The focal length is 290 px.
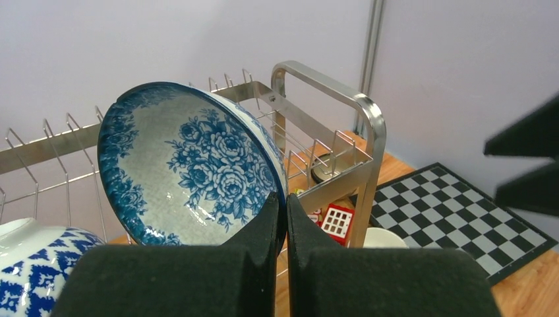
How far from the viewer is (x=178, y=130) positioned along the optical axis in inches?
6.88

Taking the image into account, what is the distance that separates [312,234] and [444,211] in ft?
2.313

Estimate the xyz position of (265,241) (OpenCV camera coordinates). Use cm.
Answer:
(-0.5, 2.3, 8.2)

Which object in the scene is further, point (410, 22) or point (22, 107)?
point (410, 22)

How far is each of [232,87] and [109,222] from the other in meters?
0.458

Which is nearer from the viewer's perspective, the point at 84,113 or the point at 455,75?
the point at 84,113

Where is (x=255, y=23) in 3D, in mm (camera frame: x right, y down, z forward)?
(-63, -298, 612)

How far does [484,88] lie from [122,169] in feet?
2.479

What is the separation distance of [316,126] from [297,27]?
0.424 meters

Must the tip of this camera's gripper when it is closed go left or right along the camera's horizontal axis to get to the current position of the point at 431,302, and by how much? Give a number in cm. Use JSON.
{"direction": "right", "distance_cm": 1.6}

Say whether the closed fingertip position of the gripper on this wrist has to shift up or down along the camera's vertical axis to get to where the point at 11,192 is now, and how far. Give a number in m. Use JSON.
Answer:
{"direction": "down", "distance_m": 0.036}

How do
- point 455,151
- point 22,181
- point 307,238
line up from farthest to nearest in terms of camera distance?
point 455,151
point 22,181
point 307,238

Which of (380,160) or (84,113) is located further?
(84,113)

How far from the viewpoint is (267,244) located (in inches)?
3.14

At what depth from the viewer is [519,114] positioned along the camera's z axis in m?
0.614

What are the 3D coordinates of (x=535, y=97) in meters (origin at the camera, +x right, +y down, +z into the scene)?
(0.517, -0.132, 0.579)

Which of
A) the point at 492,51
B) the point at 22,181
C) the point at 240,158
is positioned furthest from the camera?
the point at 492,51

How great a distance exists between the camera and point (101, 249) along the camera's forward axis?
1.36 inches

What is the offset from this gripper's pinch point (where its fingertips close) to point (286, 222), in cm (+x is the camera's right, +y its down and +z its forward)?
(0.1, 0.3, -4.9)

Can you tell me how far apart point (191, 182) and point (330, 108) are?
29.56 inches

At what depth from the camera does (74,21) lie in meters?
0.441

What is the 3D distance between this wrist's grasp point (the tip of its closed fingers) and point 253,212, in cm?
4.3

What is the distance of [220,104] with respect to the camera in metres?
0.138

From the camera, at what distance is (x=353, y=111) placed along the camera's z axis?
0.975m

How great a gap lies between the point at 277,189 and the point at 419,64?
770mm

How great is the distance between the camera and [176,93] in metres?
0.147

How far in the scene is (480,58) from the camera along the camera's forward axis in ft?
2.081
